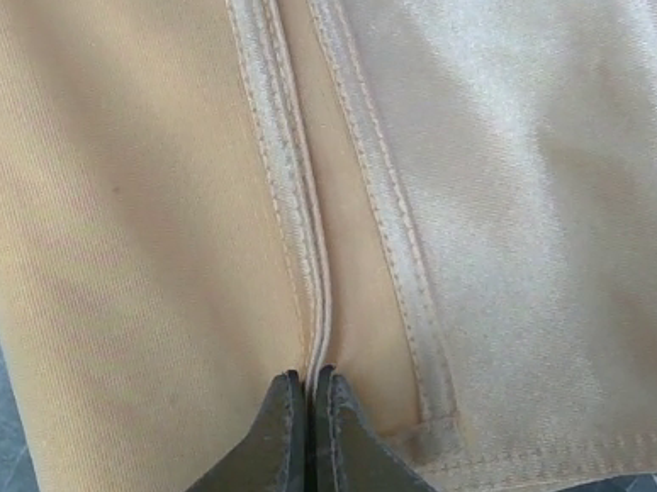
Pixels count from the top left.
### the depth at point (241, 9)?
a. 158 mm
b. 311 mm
a

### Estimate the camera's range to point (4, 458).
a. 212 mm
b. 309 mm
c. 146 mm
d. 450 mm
c

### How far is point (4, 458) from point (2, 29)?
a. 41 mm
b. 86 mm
b

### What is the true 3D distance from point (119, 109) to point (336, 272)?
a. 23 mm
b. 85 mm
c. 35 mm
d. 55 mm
d

